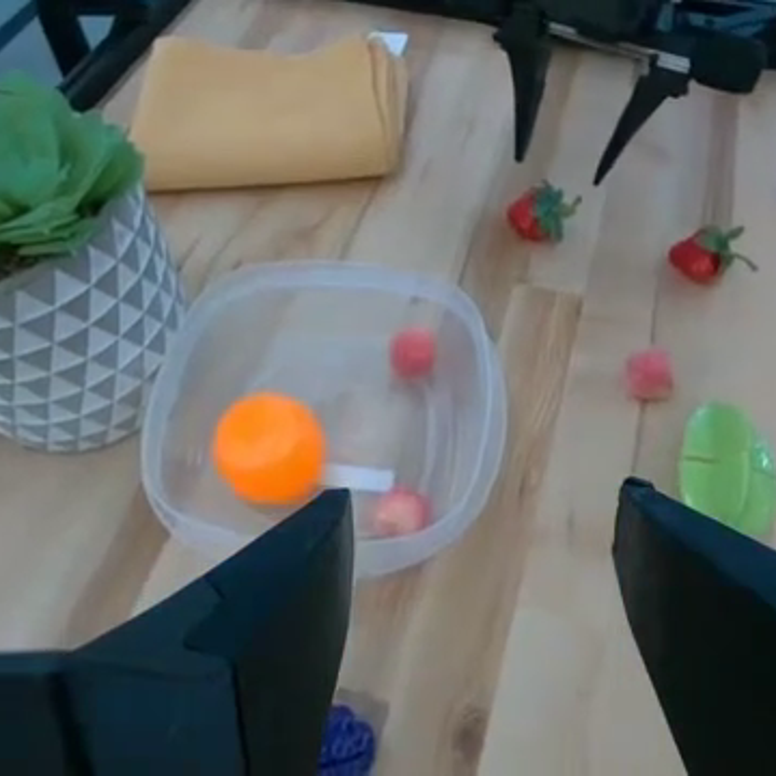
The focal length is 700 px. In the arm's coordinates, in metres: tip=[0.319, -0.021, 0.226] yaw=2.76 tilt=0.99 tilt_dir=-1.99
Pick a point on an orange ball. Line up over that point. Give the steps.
Orange ball: at (266, 449)
Spot straight below the gripper: (414, 766)
Gap right in the picture ≈ -0.072 m
Gap up in the picture ≈ 0.125 m
Picture right, in the arm's axes = (cos(yaw), sin(yaw)) = (cos(2.76), sin(2.76)) = (-0.928, 0.372)
Picture up, in the arm's axes = (-sin(yaw), cos(yaw)) = (-0.372, -0.928)
Move = gap right × picture right + gap up × picture up = -0.072 × (-0.928, 0.372) + 0.125 × (-0.372, -0.928) = (0.020, -0.143) m
Target = tip + move = (0.319, -0.021) + (0.020, -0.143) = (0.339, -0.164) m
Length of the move = √(0.020² + (-0.143)²) = 0.144 m
Lined up before moving (within 0.02 m)? 0.144 ≥ 0.02, so no
